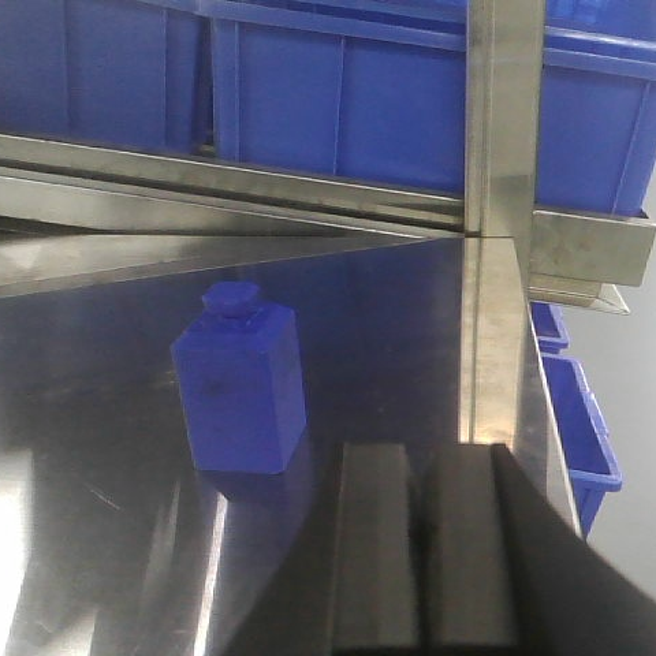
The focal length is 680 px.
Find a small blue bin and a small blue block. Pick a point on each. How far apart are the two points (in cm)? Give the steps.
Small blue bin: at (552, 338), depth ≈ 128.4 cm
Small blue block: at (237, 354), depth ≈ 29.2 cm
Difference across the image ≈ 33.6 cm
Depth difference = 128.4 − 29.2 = 99.2 cm
Distance = √(difference across the image² + depth difference²) = √(33.6² + 99.2²) = 104.7 cm
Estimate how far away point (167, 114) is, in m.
0.725
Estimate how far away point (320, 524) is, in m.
0.091
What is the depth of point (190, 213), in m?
0.649
